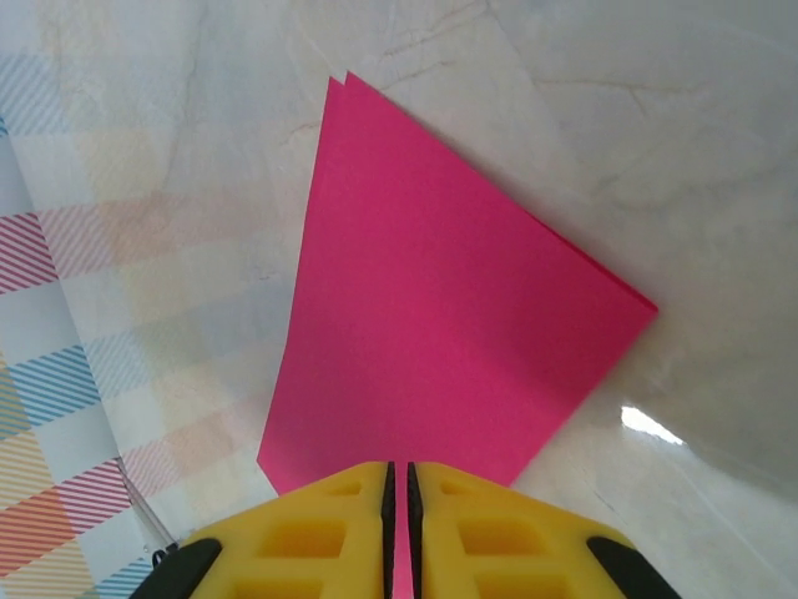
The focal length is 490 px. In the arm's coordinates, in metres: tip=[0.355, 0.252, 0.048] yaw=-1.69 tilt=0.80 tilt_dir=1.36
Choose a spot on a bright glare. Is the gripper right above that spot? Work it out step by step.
Bright glare: pixel (632, 418)
Where the gripper would land: (511, 406)
Gap right in the picture ≈ 0.026 m
Gap up in the picture ≈ 0.009 m, ignoring height (the point only appears below the landing spot because of the viewpoint)
Picture right, in the arm's axes = (cos(yaw), sin(yaw)) = (cos(-1.69), sin(-1.69)) = (-0.119, -0.993)
Picture up, in the arm's axes = (-sin(yaw), cos(yaw)) = (0.993, -0.119)
Move = gap right × picture right + gap up × picture up = 0.026 × (-0.119, -0.993) + 0.009 × (0.993, -0.119) = (0.006, -0.027) m
New position = tip + move = (0.355, 0.252) + (0.006, -0.027) = (0.361, 0.225) m
Length of the move = √(0.006² + (-0.027)²) = 0.028 m
Lined up (within 0.02 m)? 0.028 ≥ 0.02, so no
